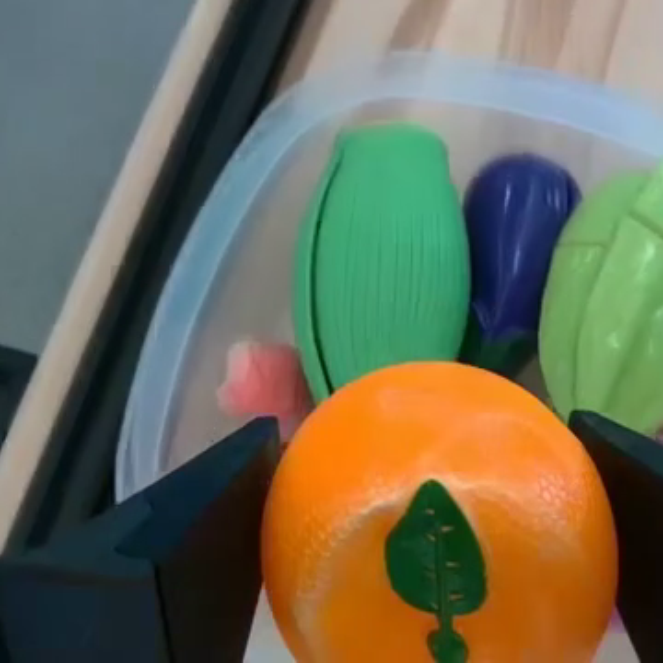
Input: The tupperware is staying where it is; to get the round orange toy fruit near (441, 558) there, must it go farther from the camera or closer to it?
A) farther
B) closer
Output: A)
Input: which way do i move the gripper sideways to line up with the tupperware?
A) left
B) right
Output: B)
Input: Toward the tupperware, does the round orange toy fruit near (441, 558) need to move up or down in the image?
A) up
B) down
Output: A)
